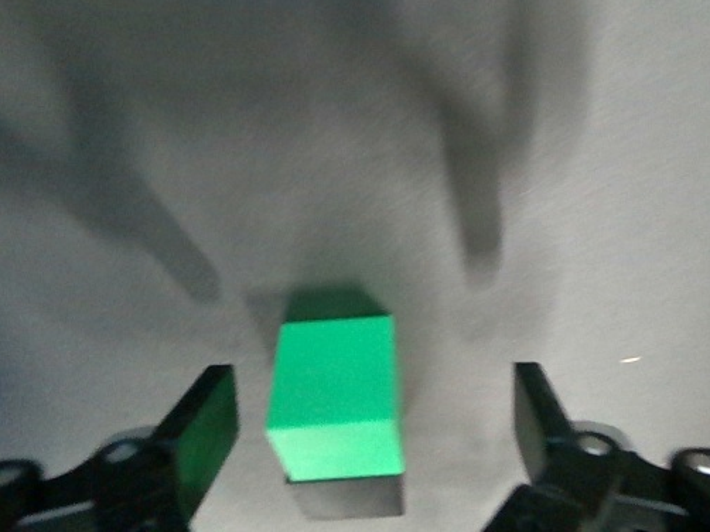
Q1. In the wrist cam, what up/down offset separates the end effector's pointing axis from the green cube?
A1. up by 1.2 cm

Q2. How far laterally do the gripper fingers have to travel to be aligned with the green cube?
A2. left by 0.9 cm

